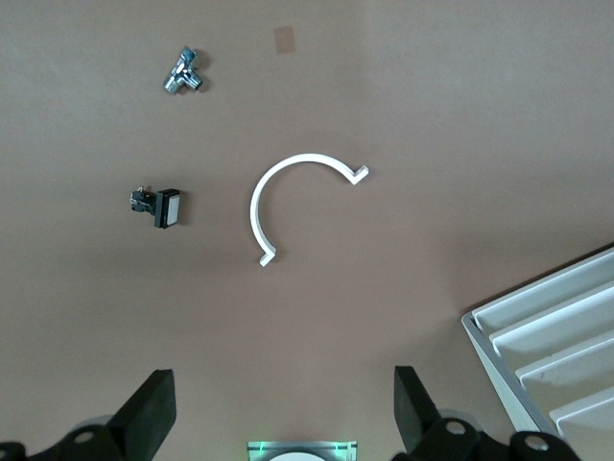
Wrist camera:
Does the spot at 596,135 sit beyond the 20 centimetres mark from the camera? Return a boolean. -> true
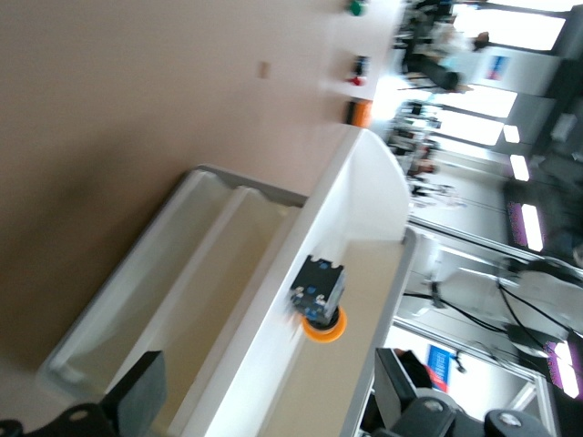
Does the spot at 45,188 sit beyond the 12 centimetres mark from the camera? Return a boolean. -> true
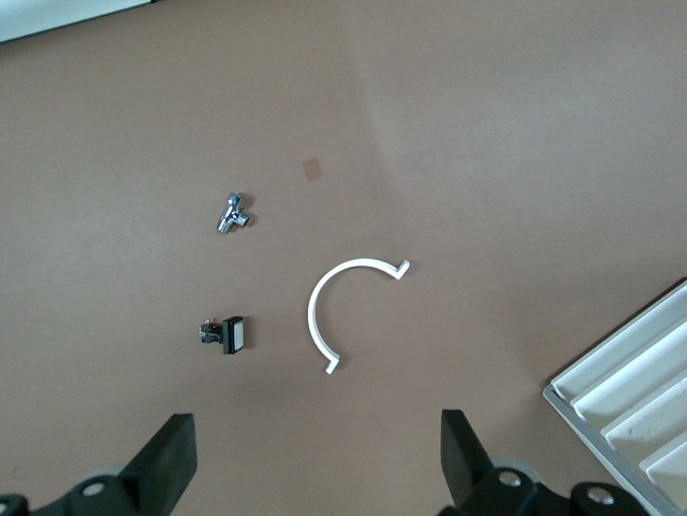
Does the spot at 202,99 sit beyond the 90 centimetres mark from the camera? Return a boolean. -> false
